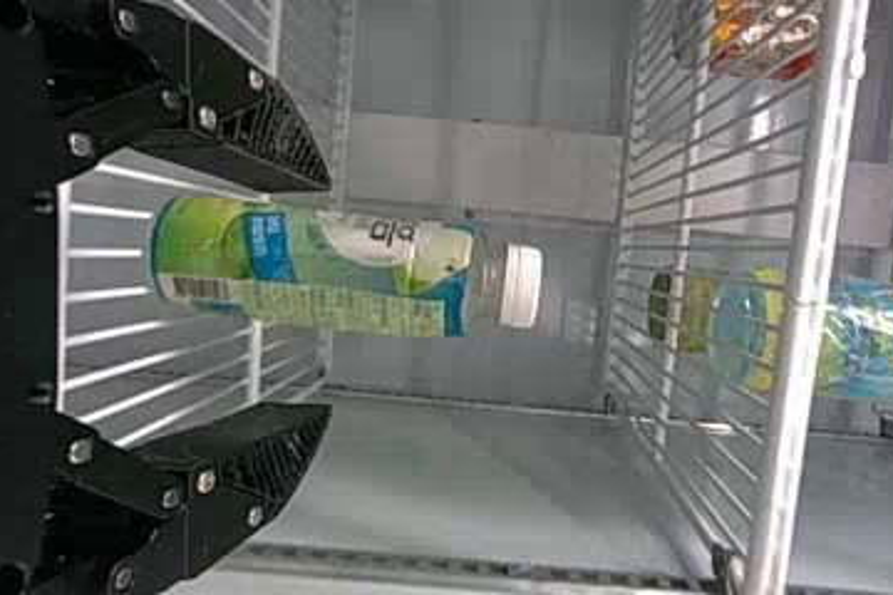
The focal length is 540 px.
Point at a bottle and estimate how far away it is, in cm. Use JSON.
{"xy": [301, 266], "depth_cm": 24.3}
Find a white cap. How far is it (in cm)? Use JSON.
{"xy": [522, 291], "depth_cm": 25.7}
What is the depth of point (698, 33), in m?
0.363
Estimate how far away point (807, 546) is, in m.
0.307
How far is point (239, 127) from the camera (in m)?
0.141
